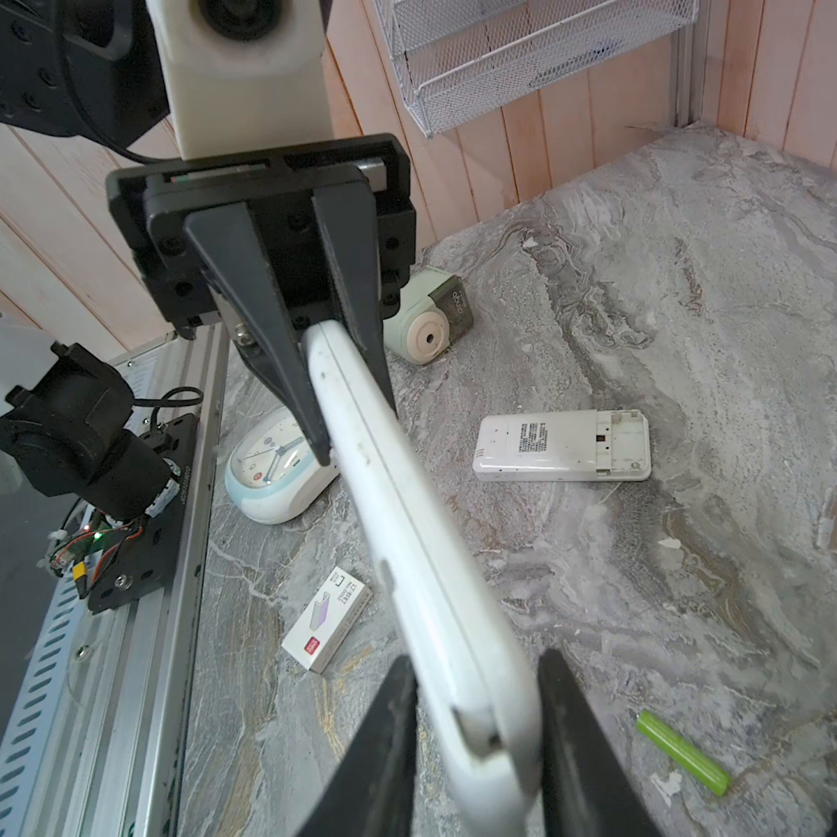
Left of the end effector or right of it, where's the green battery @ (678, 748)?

For the green battery @ (678, 748), it's right.

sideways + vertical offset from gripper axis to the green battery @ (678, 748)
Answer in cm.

The gripper should go 9.9 cm to the right and 14.8 cm down.

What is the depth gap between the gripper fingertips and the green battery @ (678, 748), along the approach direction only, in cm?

6.8 cm in the pointing direction.

